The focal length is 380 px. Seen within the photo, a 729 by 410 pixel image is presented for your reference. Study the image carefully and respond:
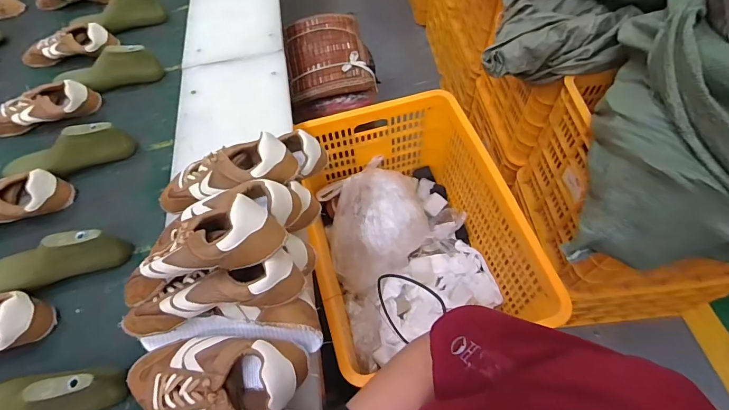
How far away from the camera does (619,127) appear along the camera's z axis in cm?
64.3

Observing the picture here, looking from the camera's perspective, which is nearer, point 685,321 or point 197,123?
point 197,123

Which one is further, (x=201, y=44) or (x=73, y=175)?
(x=201, y=44)

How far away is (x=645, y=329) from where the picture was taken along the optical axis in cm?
131.1

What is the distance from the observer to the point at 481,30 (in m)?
1.332

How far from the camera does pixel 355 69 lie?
1084mm

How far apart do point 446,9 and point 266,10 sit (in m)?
0.951

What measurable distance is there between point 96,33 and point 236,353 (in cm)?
97.9

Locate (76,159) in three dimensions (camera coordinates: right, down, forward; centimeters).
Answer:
(-59.1, -9.4, 78.3)

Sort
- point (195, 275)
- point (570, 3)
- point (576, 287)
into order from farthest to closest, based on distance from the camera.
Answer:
point (576, 287)
point (570, 3)
point (195, 275)

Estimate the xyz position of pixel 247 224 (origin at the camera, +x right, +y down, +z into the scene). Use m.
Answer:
(-0.137, 0.023, 0.448)

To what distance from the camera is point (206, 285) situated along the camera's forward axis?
1.536 feet

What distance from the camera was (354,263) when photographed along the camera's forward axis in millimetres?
957

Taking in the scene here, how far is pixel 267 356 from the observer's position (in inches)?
17.77

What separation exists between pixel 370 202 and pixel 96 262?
570 mm

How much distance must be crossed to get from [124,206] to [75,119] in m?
0.298

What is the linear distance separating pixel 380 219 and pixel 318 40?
61.5 cm

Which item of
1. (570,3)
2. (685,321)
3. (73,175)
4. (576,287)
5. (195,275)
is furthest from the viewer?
(685,321)

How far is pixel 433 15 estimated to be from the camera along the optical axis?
75.74 inches

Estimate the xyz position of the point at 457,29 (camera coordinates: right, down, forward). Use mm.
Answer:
(369, -696, 1511)

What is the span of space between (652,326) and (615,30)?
1.030 m

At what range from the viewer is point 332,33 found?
1176mm

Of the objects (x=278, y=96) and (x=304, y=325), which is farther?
(x=278, y=96)
